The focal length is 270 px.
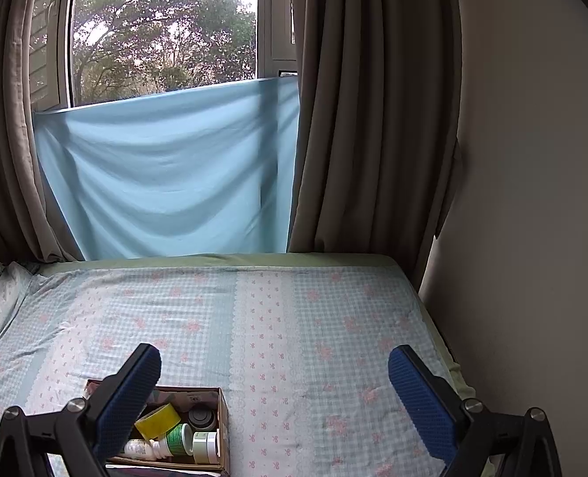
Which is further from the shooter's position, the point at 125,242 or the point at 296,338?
the point at 125,242

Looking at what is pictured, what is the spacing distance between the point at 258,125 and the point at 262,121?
0.020 metres

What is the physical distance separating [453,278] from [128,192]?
1.248m

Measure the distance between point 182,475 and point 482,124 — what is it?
1073 millimetres

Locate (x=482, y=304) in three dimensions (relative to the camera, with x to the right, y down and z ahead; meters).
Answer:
(0.578, 0.176, 0.659)

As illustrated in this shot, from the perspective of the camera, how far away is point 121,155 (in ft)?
2.807

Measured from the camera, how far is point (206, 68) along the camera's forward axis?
2.718ft

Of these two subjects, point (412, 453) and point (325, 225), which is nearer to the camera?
point (412, 453)

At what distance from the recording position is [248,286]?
2.481 ft

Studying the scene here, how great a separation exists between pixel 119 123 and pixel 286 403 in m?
1.063

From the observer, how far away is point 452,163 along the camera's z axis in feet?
2.474

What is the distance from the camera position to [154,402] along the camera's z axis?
0.401 meters

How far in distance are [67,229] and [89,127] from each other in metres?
0.450

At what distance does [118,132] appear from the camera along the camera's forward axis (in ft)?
2.678

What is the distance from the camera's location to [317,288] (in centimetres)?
76.4

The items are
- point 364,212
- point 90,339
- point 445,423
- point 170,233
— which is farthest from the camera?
point 170,233

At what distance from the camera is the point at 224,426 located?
14.23 inches

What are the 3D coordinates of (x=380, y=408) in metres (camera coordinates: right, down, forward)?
(0.187, 0.341, 0.460)

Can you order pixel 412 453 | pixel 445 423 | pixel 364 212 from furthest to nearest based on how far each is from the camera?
pixel 364 212 > pixel 412 453 > pixel 445 423

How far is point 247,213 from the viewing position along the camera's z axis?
1047mm

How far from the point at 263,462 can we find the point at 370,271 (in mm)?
636

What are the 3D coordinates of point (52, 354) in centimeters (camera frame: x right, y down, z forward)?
(-65.1, 29.1, 46.3)
